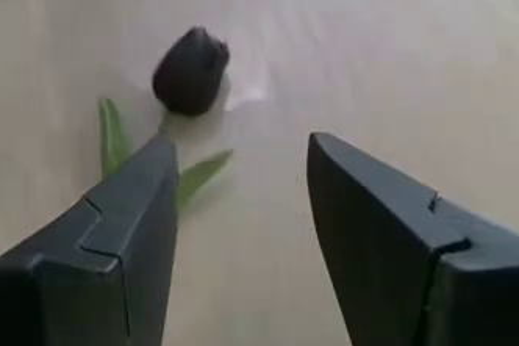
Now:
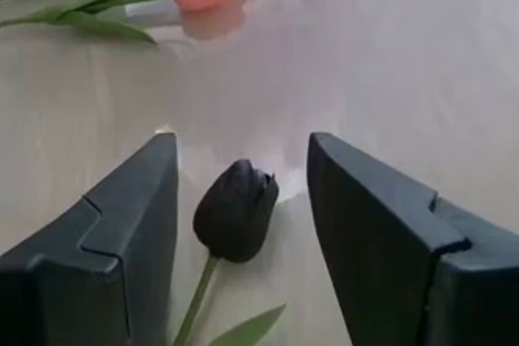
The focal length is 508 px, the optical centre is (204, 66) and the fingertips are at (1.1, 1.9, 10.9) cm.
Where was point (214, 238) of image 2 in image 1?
[171, 96]
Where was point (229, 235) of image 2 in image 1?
[184, 94]
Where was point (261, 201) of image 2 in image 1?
[215, 64]
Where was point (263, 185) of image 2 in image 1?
[216, 50]
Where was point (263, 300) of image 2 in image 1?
[212, 148]
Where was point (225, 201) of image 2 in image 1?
[182, 62]
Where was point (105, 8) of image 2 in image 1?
out of view
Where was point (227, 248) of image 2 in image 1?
[183, 103]
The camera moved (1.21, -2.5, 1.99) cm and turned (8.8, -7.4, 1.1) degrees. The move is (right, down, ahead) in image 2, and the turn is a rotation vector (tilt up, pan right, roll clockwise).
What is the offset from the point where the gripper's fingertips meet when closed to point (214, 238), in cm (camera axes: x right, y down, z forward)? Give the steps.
Same point in image 1: (171, 96)
Lens distortion: small
Without the rotation = (171, 96) rotated by (-8.8, 7.4, -1.1) degrees = (238, 176)
Disparity in y = 176 - 238 = -62 px
Pixels from centre = 176 - 66 = 110 px
Depth = (focal length * move down - pixels from centre * move ahead) / disparity = (508 * (-2.5) - 110 * 1.99) / (-62) = (-1270 - 218.9) / (-62) = -1488.9 / (-62) = 24.0 cm
Right of the camera = (x - centre x) * depth / focal length = (214 - 204) * 24.0 / 508 = 0.5 cm
Down from the camera = (y - centre y) * depth / focal length = (238 - 66) * 24.0 / 508 = 8.1 cm
Offset = (right, down, depth) - fingertips = (0.5, 8.1, 24.0) - (1.1, 1.9, 10.9) = (-0.6, 6.2, 13.1) cm
Between the fingers? no
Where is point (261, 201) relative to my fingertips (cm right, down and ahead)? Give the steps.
Same point in image 1: (215, 64)
Lens distortion: small
Without the rotation = (215, 64) rotated by (-8.8, 7.4, -1.1) degrees = (283, 142)
Disparity in y = 142 - 201 = -59 px
Pixels from centre = 142 - 66 = 76 px
Depth = (focal length * move down - pixels from centre * move ahead) / disparity = (508 * (-2.5) - 76 * 1.99) / (-59) = (-1270 - 151.24) / (-59) = -1421.24 / (-59) = 24.1 cm
Right of the camera = (x - centre x) * depth / focal length = (261 - 204) * 24.1 / 508 = 2.7 cm
Down from the camera = (y - centre y) * depth / focal length = (201 - 66) * 24.1 / 508 = 6.4 cm
Offset = (right, down, depth) - fingertips = (2.7, 6.4, 24.1) - (1.1, 1.9, 10.9) = (1.6, 4.5, 13.2) cm
Between the fingers? no
